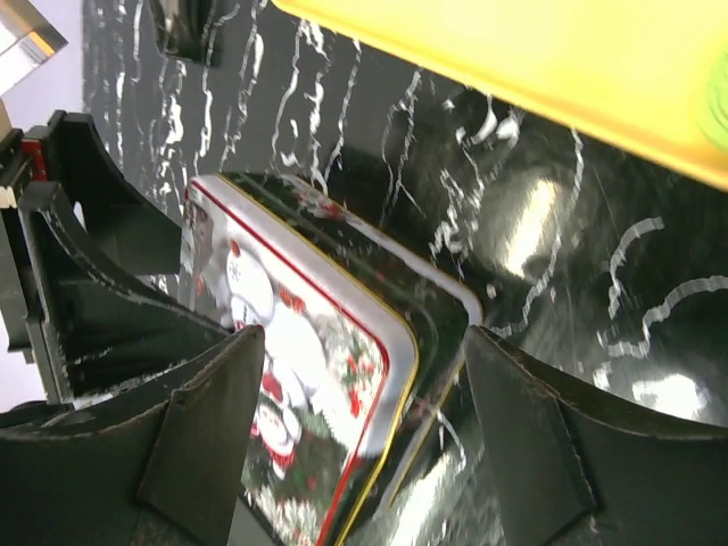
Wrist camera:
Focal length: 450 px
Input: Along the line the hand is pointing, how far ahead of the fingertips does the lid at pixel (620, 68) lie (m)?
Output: 0.082 m.
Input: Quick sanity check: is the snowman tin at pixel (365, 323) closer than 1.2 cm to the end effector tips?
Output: No.
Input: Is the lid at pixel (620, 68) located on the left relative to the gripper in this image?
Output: No.
